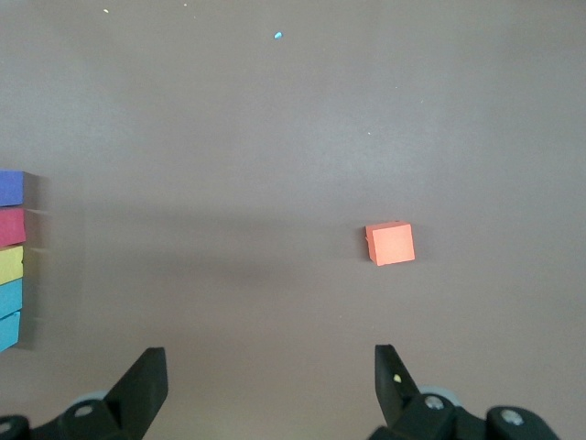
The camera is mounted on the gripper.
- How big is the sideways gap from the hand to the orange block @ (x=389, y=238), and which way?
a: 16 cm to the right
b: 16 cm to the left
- a
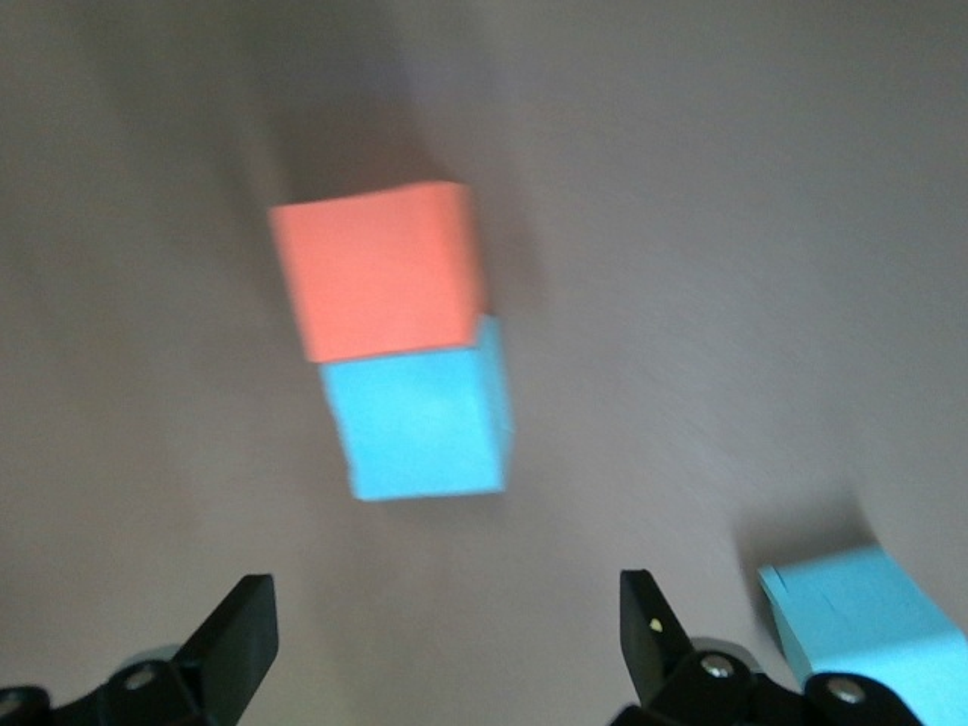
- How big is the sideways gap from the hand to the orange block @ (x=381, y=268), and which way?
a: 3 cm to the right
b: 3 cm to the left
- b
